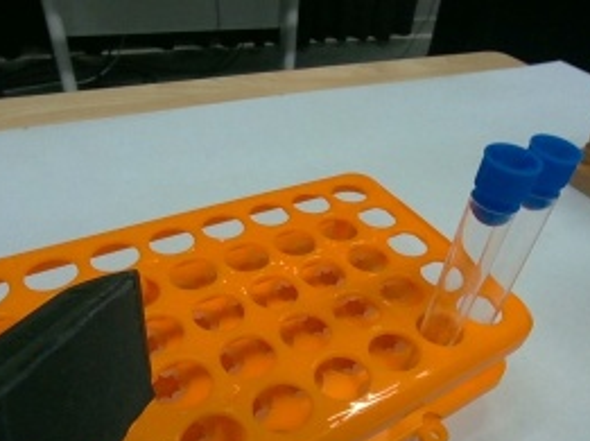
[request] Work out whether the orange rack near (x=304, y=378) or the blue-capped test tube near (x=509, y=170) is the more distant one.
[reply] The orange rack is the more distant one.
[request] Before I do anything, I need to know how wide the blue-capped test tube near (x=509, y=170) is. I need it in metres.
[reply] 0.015 m, roughly.
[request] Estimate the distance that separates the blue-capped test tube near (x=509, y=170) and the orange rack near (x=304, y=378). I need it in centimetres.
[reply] Straight line: 8.8 cm.
